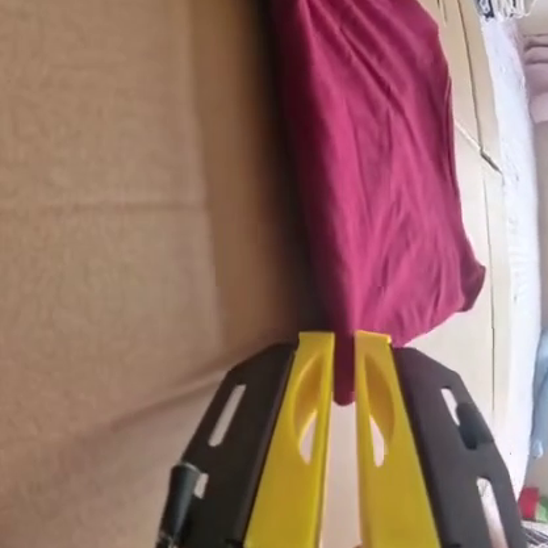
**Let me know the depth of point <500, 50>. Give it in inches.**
That's 52.7 in.

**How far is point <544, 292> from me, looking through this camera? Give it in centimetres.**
Estimated at 227.3 cm.

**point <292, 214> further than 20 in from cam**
no

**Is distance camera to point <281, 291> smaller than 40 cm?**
yes

